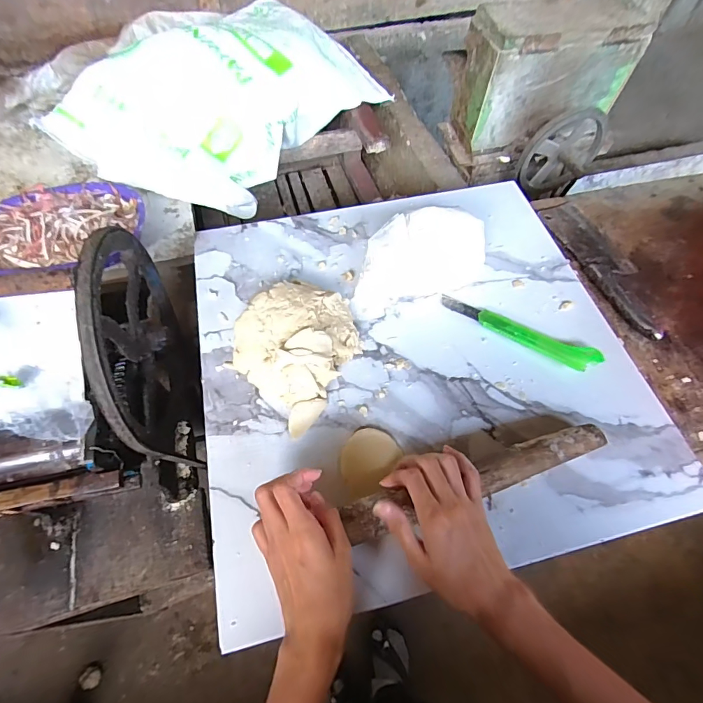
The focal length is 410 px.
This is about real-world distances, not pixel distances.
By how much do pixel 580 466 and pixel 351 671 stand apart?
0.870 m

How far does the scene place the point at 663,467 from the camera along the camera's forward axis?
0.430 m

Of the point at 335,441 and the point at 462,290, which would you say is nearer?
the point at 335,441

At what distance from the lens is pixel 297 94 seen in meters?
0.897

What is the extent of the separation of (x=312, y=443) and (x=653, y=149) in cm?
210.3

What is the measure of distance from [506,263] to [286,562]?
453mm

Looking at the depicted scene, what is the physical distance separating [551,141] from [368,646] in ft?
3.999

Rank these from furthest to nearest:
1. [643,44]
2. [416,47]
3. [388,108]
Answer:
1. [416,47]
2. [388,108]
3. [643,44]

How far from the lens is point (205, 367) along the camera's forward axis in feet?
1.588

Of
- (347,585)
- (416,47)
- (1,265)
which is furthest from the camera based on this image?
(416,47)

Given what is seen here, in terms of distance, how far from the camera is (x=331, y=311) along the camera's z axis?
486 mm

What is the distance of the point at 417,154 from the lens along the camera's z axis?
101.3cm

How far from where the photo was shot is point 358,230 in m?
0.588

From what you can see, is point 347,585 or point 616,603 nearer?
point 347,585

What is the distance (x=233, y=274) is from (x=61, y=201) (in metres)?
0.513

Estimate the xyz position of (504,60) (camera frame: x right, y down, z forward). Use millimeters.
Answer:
(293, -557, 774)

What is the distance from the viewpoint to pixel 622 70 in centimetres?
85.9

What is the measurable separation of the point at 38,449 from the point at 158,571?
0.880ft

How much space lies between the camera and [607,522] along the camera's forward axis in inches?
15.95

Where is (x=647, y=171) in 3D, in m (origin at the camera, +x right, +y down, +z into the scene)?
(1.255, -0.764, 1.722)

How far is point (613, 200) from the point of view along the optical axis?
2.102 feet

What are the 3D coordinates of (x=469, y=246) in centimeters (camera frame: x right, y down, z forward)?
(14.9, -13.3, 51.7)

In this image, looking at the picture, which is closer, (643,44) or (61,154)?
(643,44)
